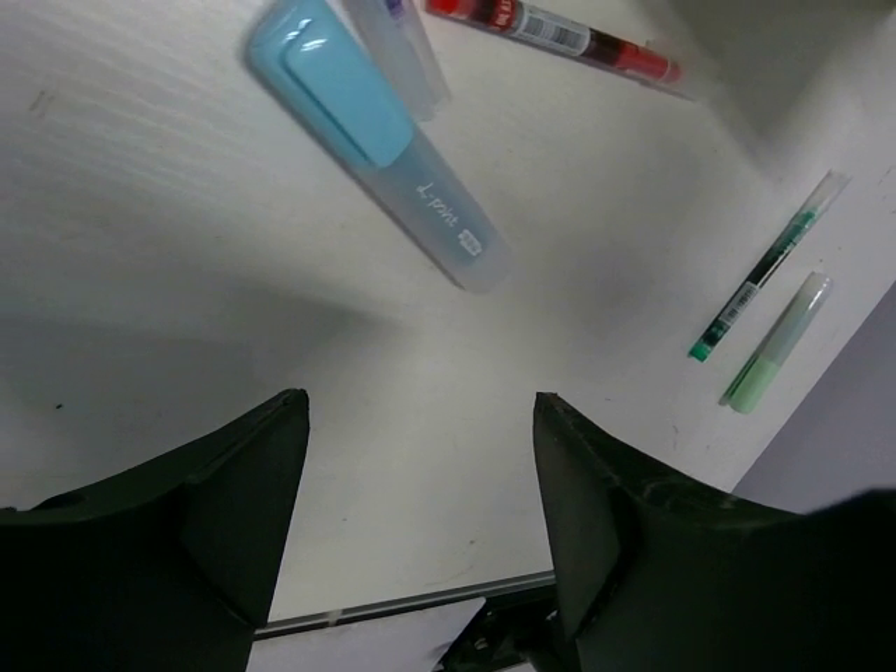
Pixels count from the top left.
Query: Could you tell me how far to the left or right the pale green marker located at [758, 374] is from the fingers?
Result: right 25.0 centimetres
Query: Ignoring left-right and up-down, how far ahead of the fingers along the tool axis is the pale green marker located at [758, 374]?
Result: 16.5 centimetres
